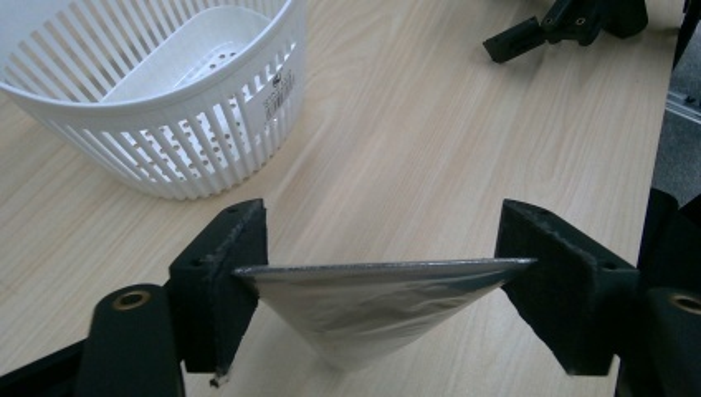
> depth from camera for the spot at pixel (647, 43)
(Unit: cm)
About 32 centimetres.
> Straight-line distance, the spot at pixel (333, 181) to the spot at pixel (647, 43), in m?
Somewhere around 0.31 metres.
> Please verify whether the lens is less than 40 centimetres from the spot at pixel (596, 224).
Yes.
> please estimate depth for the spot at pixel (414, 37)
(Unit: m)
0.31 metres from the camera.
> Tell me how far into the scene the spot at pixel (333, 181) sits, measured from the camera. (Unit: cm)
Somewhere near 24 centimetres.
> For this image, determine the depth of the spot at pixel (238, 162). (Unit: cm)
That's 21 centimetres.
